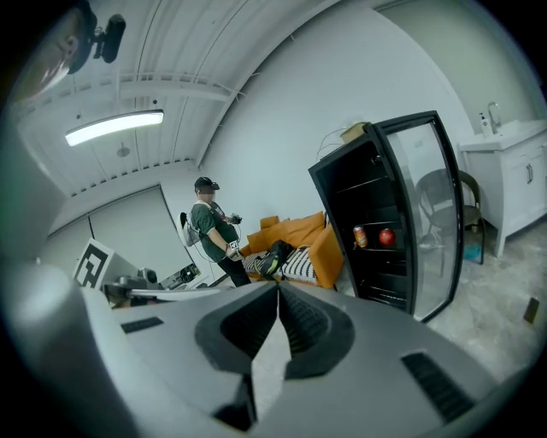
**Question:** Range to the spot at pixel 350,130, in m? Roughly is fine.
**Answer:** 0.38 m

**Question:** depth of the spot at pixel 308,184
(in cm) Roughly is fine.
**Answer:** 139 cm

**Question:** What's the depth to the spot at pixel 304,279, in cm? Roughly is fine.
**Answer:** 102 cm

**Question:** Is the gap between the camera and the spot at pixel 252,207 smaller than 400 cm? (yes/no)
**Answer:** yes

